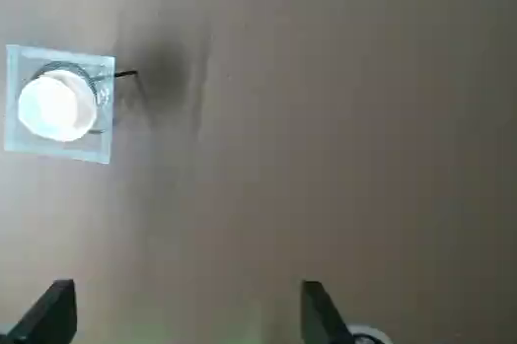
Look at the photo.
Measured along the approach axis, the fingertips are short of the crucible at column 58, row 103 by 12 in.
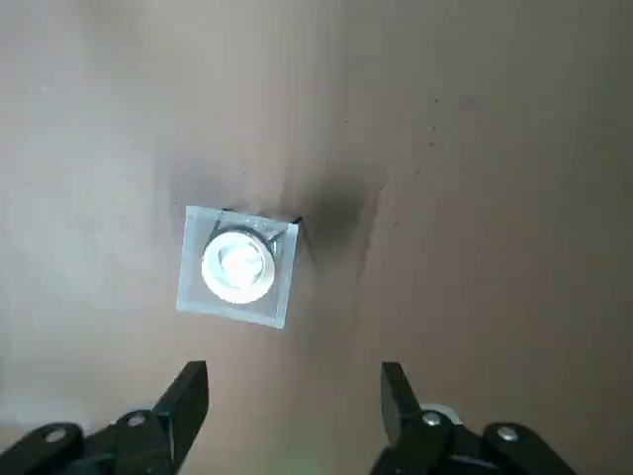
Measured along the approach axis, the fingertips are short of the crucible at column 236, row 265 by 11 in.
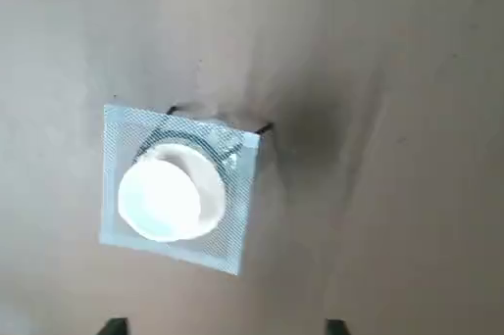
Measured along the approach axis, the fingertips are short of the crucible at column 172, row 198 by 6 in.
